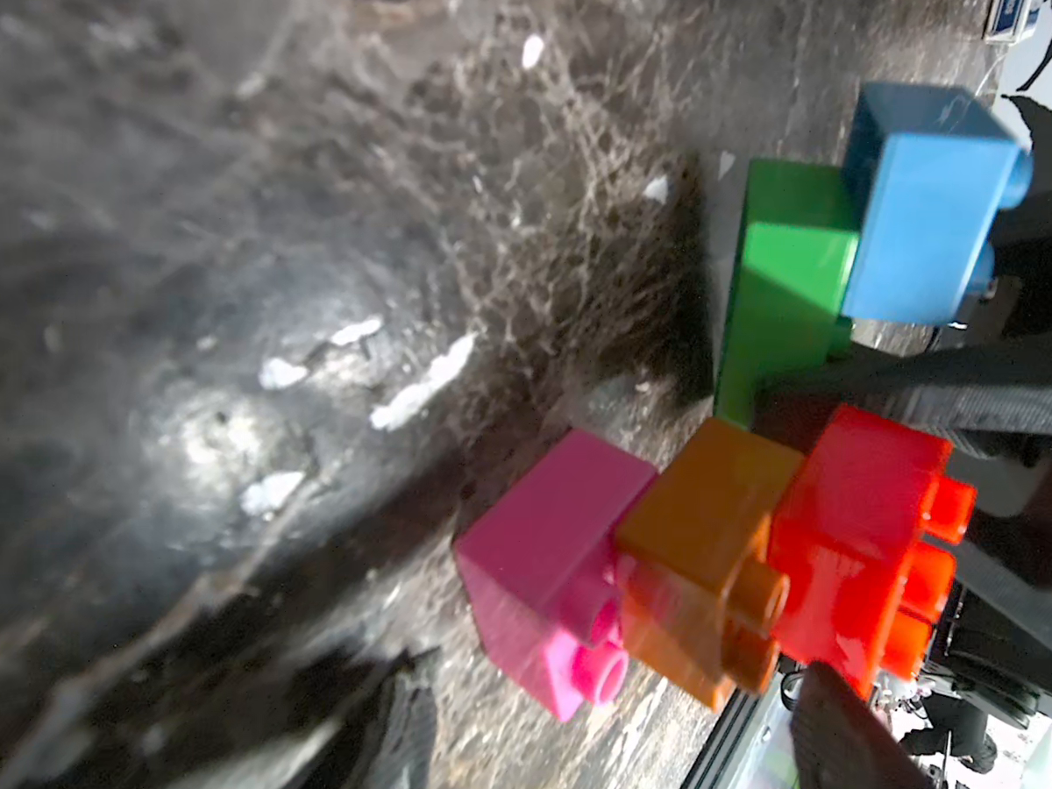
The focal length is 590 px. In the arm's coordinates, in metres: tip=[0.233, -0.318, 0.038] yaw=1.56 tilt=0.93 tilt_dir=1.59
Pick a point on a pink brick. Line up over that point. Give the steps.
Pink brick: at (550, 565)
Spot straight below the gripper: (594, 683)
Gap right in the picture ≈ -0.001 m
Gap up in the picture ≈ 0.021 m
Picture right, in the arm's axes = (cos(yaw), sin(yaw)) = (cos(1.56), sin(1.56)) = (0.011, 1.000)
Picture up, in the arm's axes = (-sin(yaw), cos(yaw)) = (-1.000, 0.011)
Move = gap right · picture right + gap up · picture up = -0.001 · (0.011, 1.000) + 0.021 · (-1.000, 0.011) = (-0.021, -0.001) m
New position = tip + move = (0.233, -0.318) + (-0.021, -0.001) = (0.212, -0.319) m
Distance to move = √((-0.021)² + (-0.001)²) = 0.021 m
Already lined up (within 0.02 m)? 0.021 ≥ 0.02, so no
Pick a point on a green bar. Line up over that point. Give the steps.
Green bar: at (785, 282)
Spot straight below the gripper: (594, 683)
Gap right in the picture ≈ 0.052 m
Gap up in the picture ≈ 0.051 m
Picture right, in the arm's axes = (cos(yaw), sin(yaw)) = (cos(1.56), sin(1.56)) = (0.011, 1.000)
Picture up, in the arm's axes = (-sin(yaw), cos(yaw)) = (-1.000, 0.011)
Move = gap right · picture right + gap up · picture up = 0.052 · (0.011, 1.000) + 0.051 · (-1.000, 0.011) = (-0.050, 0.053) m
New position = tip + move = (0.233, -0.318) + (-0.050, 0.053) = (0.183, -0.265) m
Distance to move = √((-0.050)² + 0.053²) = 0.073 m
Already lined up (within 0.02 m)? 0.073 ≥ 0.02, so no
